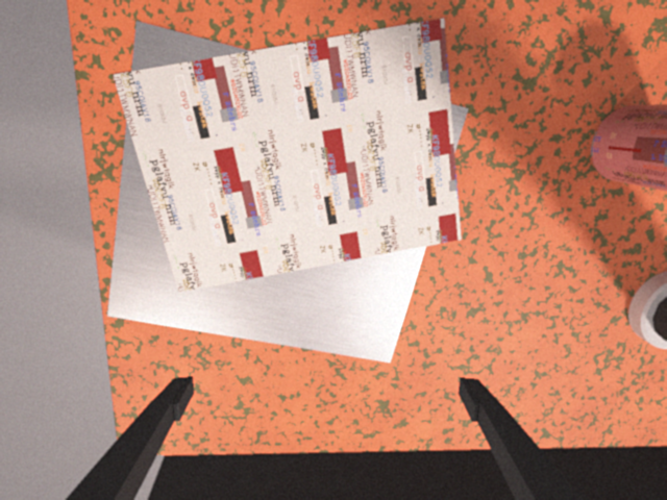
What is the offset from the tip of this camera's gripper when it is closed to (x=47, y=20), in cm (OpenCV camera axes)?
(-75.6, -65.7, 98.7)

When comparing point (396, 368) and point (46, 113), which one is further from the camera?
point (46, 113)

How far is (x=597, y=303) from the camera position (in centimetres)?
48.9

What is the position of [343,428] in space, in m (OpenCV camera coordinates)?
(0.012, 0.212, 0.511)

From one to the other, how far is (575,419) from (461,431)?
0.146 meters

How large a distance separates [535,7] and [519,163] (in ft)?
0.456

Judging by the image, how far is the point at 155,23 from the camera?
0.368m

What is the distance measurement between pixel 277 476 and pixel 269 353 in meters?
0.332

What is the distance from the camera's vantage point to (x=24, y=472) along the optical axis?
155.2 cm

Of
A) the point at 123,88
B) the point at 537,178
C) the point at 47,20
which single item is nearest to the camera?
the point at 123,88

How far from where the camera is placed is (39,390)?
1459 mm

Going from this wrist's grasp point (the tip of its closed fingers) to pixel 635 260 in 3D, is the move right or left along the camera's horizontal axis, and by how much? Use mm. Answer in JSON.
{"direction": "right", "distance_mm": 337}

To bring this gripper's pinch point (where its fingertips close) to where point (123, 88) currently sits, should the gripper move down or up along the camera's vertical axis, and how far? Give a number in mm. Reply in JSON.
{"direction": "up", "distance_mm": 191}

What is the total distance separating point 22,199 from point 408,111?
1.313 metres

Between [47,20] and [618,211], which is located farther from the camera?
[47,20]

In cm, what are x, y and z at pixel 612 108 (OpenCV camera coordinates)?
(27.5, -13.9, 42.4)

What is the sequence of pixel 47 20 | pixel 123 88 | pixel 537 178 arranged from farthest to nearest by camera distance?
pixel 47 20, pixel 537 178, pixel 123 88

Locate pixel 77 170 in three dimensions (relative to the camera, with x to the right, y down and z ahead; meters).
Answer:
(-0.749, -0.233, 1.259)

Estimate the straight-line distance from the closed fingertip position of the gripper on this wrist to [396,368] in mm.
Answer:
358

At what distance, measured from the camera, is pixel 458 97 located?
40.8 cm

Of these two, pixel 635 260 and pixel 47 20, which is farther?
pixel 47 20

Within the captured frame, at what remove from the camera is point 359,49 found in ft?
1.269

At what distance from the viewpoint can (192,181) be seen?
40.9cm

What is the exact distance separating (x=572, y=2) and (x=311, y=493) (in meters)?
0.706

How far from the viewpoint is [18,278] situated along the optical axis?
1340mm

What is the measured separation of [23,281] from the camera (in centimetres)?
134.4

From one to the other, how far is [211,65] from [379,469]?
0.653m
